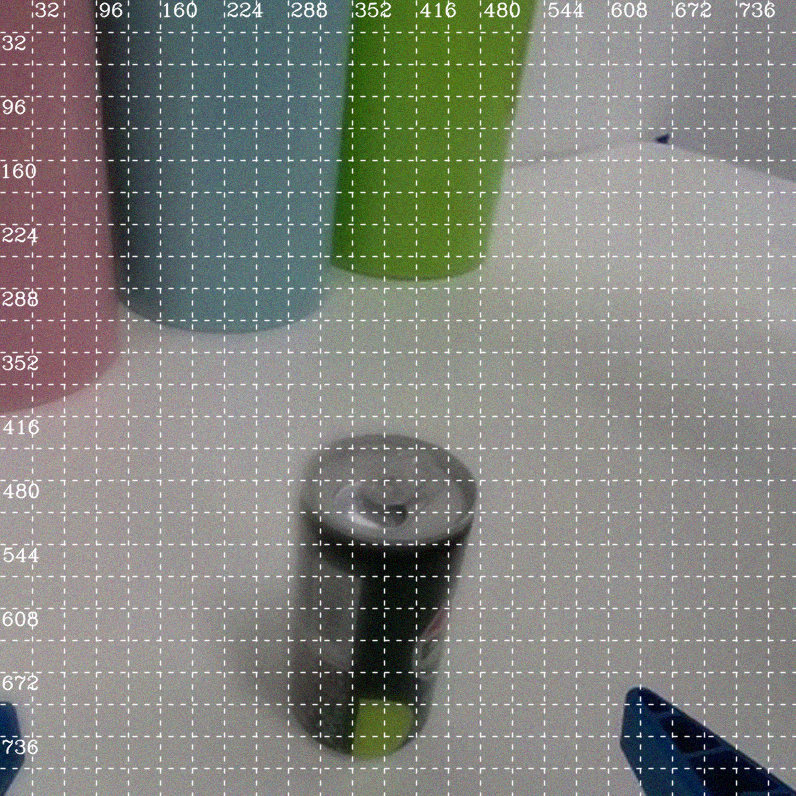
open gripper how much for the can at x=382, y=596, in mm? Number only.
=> 48
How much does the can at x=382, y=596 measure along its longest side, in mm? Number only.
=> 115
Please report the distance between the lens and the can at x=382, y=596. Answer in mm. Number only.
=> 234
